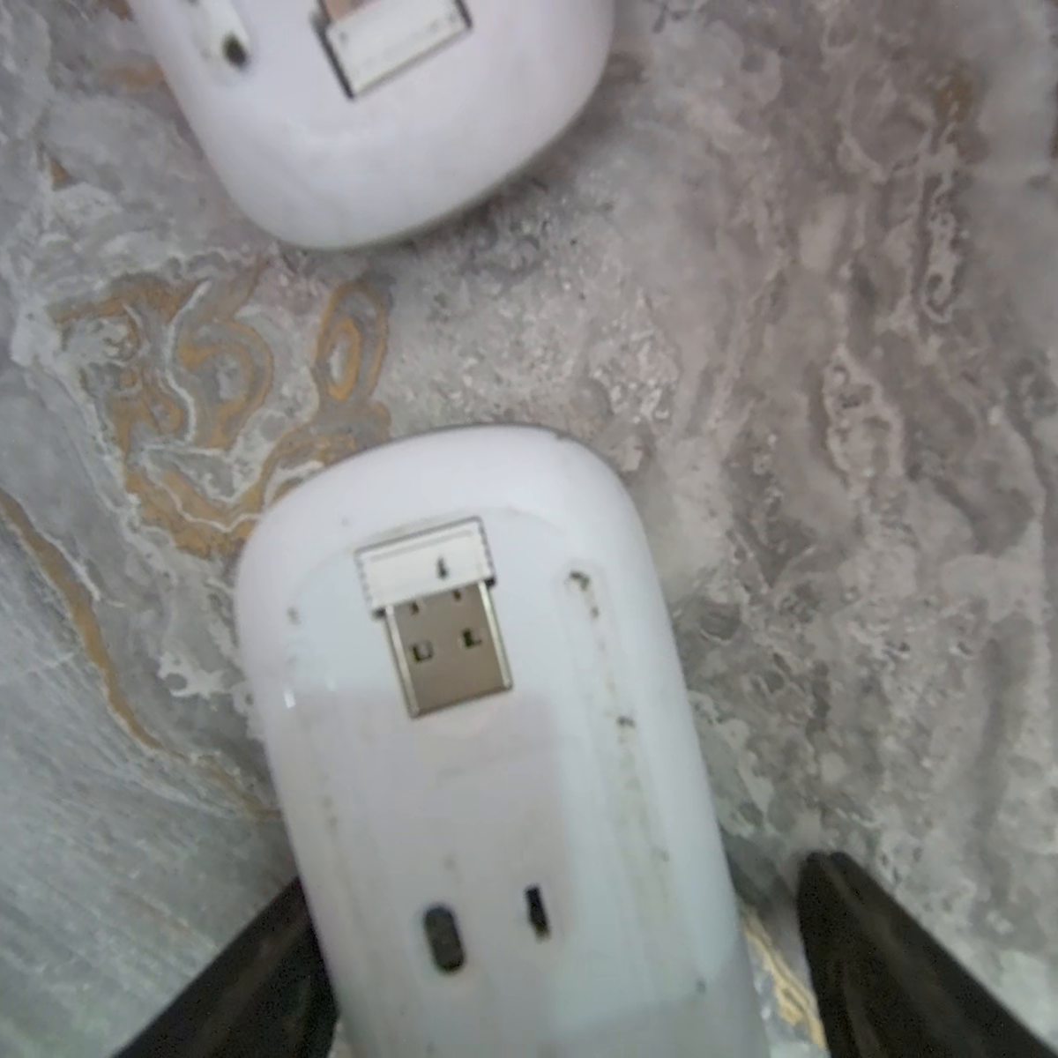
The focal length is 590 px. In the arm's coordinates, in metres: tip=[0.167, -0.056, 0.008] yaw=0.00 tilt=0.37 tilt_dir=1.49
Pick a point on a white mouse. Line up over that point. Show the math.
White mouse: at (366, 112)
Going straight down, the gripper lands at: (579, 874)
Error right in the picture ≈ -0.024 m
Error up in the picture ≈ 0.096 m
Picture right, in the arm's axes = (cos(yaw), sin(yaw)) = (cos(0.00), sin(0.00)) = (1.000, 0.000)
Picture up, in the arm's axes = (-sin(yaw), cos(yaw)) = (0.000, 1.000)
Move = error right × picture right + error up × picture up = -0.024 × (1.000, 0.000) + 0.096 × (0.000, 1.000) = (-0.024, 0.096) m
Target = tip + move = (0.167, -0.056) + (-0.024, 0.096) = (0.143, 0.040) m
Distance to move = √((-0.024)² + 0.096²) = 0.099 m
Lined up before moving (within 0.02 m)? 0.099 ≥ 0.02, so no
